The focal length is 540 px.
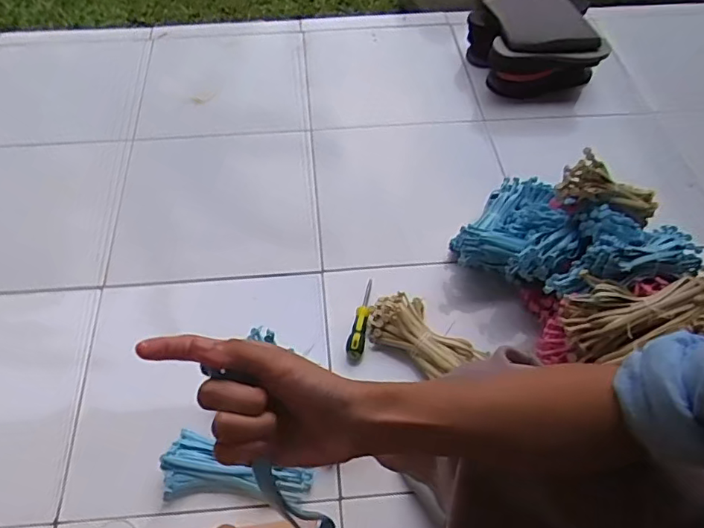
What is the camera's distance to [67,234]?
1.287 metres

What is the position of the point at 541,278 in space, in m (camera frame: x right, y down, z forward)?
(0.294, 0.024, 0.852)

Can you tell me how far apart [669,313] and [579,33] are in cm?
84.9

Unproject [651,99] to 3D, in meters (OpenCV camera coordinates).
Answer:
(0.674, -0.370, 1.256)

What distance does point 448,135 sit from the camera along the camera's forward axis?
1.235 metres

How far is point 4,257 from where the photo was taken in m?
1.232

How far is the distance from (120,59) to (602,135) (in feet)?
3.980

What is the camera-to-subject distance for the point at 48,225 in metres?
1.258

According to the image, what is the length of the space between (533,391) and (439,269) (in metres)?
0.665

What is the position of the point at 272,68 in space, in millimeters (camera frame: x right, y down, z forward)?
(-196, -477, 1341)

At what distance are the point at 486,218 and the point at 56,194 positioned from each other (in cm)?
95.5

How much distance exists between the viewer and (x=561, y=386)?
1.189ft

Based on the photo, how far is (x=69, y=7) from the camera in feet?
5.947

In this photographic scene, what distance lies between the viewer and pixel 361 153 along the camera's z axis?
4.138 ft

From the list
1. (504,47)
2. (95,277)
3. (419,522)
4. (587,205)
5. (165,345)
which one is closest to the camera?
(165,345)

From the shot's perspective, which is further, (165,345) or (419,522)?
(419,522)

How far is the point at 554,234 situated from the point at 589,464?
54.1 cm

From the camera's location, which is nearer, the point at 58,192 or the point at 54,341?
the point at 54,341

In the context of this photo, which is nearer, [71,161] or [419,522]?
[419,522]

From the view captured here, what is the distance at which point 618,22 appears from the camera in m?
1.349

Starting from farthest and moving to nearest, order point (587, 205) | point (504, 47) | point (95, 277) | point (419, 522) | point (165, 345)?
point (95, 277) > point (504, 47) > point (587, 205) > point (419, 522) > point (165, 345)

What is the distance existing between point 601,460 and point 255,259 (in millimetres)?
1236

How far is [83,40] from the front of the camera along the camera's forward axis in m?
1.375
